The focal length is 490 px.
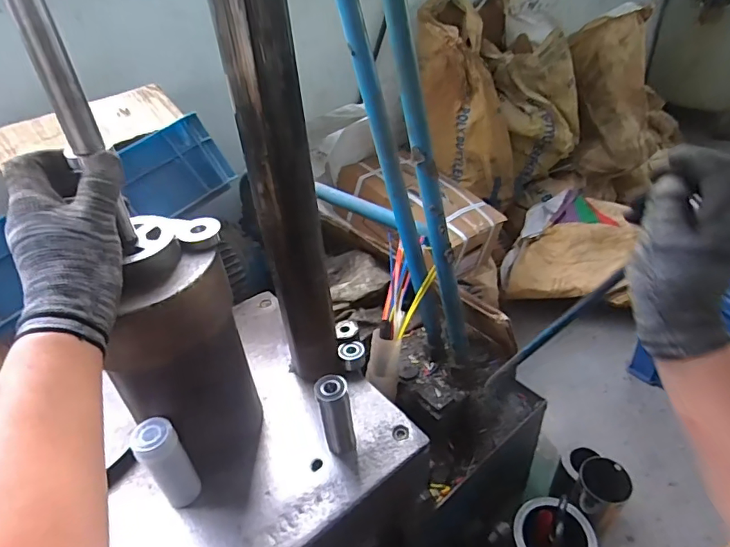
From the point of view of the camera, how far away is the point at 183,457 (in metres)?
0.507

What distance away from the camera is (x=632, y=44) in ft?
4.520

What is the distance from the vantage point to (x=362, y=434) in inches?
23.15

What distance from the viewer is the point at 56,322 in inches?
12.90

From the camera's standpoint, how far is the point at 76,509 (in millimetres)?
254

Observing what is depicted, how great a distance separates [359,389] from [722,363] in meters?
0.411

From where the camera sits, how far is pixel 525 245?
141.2 cm

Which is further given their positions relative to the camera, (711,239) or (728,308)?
(728,308)

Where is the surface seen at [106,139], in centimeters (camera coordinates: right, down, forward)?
(-37.6, -19.6, 71.8)

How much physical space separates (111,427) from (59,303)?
1.094ft

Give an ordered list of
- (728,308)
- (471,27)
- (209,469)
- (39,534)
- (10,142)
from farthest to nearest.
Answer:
(471,27)
(728,308)
(10,142)
(209,469)
(39,534)

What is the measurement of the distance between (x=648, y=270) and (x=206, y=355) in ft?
1.444

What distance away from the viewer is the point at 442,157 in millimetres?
1345

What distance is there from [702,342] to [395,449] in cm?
34.3

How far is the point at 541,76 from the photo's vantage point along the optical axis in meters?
1.348

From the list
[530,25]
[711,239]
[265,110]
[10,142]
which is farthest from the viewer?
[530,25]

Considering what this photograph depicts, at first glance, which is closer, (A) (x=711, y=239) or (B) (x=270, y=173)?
(A) (x=711, y=239)

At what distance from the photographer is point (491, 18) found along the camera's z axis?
4.798 feet

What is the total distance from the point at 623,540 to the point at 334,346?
2.296 ft

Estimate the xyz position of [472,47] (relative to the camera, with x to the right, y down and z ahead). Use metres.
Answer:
(0.288, -0.604, 1.283)

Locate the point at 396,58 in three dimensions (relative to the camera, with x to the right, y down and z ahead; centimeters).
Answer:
(3.4, -23.0, 51.5)

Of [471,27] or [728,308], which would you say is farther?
[471,27]

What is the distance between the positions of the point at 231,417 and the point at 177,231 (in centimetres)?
23.2
